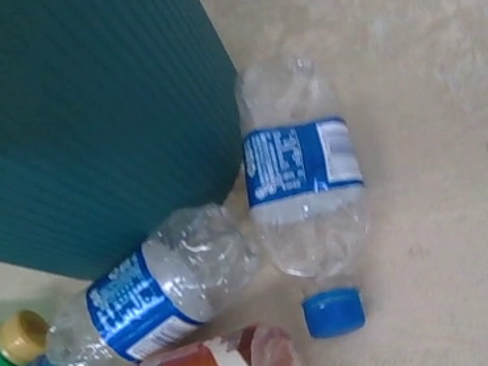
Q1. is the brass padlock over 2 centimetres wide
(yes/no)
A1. Not in this picture.

Q2. Can the hand, opened 1.3 centimetres, get around the loose blue cap? (yes/no)
A2. No.

